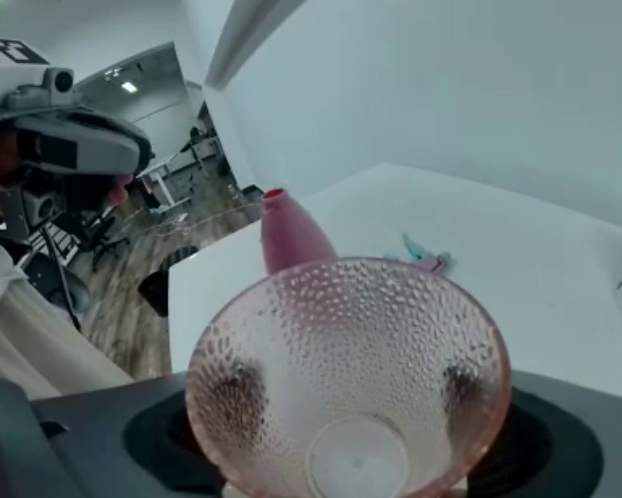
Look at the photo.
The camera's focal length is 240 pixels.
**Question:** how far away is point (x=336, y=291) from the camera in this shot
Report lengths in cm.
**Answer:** 9.8 centimetres

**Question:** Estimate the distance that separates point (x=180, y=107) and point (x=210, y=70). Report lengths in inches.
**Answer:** 116.4 inches

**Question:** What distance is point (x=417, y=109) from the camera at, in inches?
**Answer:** 20.3 inches

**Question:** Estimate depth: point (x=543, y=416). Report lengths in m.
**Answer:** 0.040 metres

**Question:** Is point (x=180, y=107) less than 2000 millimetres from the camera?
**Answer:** no

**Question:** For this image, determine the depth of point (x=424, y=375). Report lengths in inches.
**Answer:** 3.2 inches

